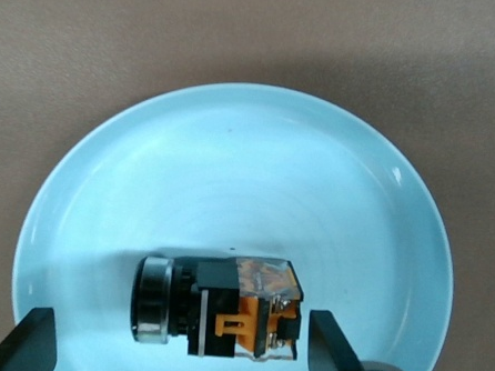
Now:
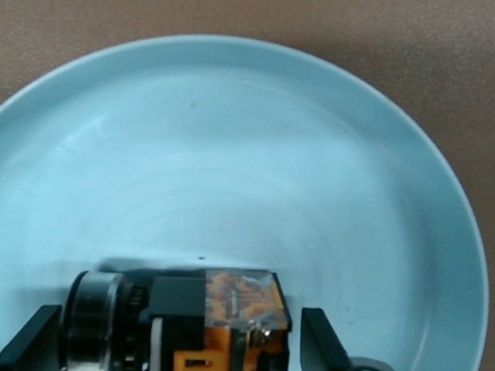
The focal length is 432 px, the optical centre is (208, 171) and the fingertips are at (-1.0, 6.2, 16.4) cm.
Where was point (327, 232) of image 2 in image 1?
[330, 230]
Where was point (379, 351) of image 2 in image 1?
[371, 326]
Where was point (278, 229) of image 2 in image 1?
[291, 227]
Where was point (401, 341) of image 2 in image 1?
[387, 318]
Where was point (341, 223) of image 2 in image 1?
[341, 223]
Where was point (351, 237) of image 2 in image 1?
[348, 234]
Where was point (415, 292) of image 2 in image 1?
[398, 279]
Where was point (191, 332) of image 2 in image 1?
[229, 300]
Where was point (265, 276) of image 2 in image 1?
[282, 263]
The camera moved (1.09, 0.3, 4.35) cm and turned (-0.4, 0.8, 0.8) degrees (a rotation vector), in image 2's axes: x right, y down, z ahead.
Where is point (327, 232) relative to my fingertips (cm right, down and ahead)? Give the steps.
In image 1: (330, 230)
Lens distortion: small
Without the rotation = (330, 230) rotated by (0.4, -0.8, -0.8) degrees = (324, 225)
Disparity in y = 225 - 232 = -7 px, too small to triangulate
Depth by eye ≈ 14.5 cm
Right of the camera = (x - centre x) × depth / focal length = (327 - 208) × 14.5 / 432 = 4.0 cm
Down from the camera = (y - centre y) × depth / focal length = (232 - 171) × 14.5 / 432 = 2.0 cm
From the fingertips = (right, down, depth) - fingertips = (4.0, 2.0, 14.5) - (-1.0, 6.2, 16.4) = (5.0, -4.2, -1.9) cm
Would closing now pinch that exact spot? no
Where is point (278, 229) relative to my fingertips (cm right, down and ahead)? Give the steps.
In image 1: (291, 227)
Lens distortion: small
Without the rotation = (291, 227) rotated by (0.4, -0.8, -0.8) degrees = (285, 223)
Disparity in x = 285 - 278 = 7 px, too small to triangulate
Depth by eye ≈ 14.6 cm
Right of the camera = (x - centre x) × depth / focal length = (278 - 208) × 14.6 / 432 = 2.4 cm
Down from the camera = (y - centre y) × depth / focal length = (229 - 171) × 14.6 / 432 = 2.0 cm
From the fingertips = (right, down, depth) - fingertips = (2.4, 2.0, 14.6) - (-1.0, 6.2, 16.4) = (3.4, -4.2, -1.8) cm
Would closing now pinch that exact spot? no
